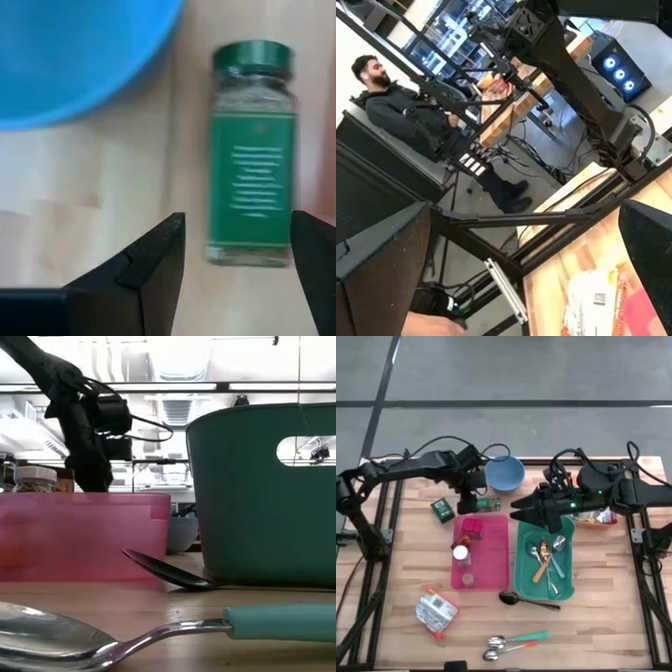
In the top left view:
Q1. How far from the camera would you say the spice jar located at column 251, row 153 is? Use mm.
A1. The depth is 137 mm.

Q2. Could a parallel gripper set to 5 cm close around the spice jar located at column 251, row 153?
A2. Yes.

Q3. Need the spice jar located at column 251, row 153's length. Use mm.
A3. Looks like 104 mm.

